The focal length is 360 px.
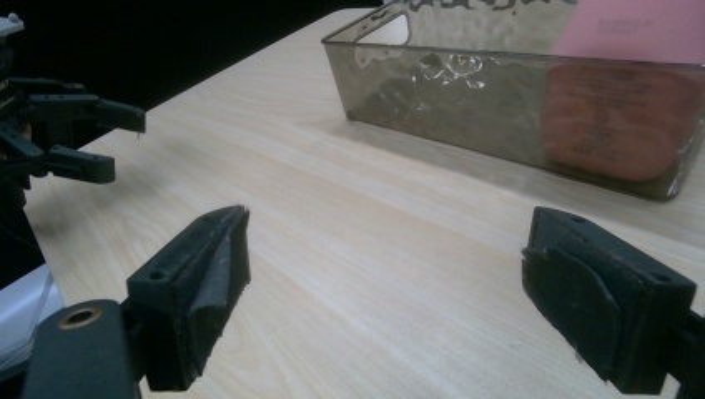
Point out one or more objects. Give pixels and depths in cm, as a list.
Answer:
- tub (441, 100): 25.3 cm

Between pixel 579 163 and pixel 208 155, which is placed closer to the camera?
pixel 579 163

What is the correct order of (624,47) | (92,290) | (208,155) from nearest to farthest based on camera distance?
(624,47) → (92,290) → (208,155)

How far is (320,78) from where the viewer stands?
45.3 cm

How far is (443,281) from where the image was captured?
19.3 cm

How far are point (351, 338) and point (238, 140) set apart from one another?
26.8 cm

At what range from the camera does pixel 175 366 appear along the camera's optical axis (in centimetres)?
6.6

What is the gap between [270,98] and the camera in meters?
0.45

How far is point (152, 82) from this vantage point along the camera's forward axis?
33.69 inches

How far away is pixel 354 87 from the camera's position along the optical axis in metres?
0.31

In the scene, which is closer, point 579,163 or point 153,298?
point 153,298

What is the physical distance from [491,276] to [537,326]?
1.28 inches

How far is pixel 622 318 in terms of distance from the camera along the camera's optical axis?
0.07 m

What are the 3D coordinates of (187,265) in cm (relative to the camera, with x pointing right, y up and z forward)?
(-3.1, -1.3, 6.8)

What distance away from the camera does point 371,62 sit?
0.28 metres

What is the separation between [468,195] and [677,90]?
0.11 m

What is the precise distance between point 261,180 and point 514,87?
0.21m

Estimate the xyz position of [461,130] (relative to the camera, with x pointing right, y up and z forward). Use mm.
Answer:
(78, 49, 258)
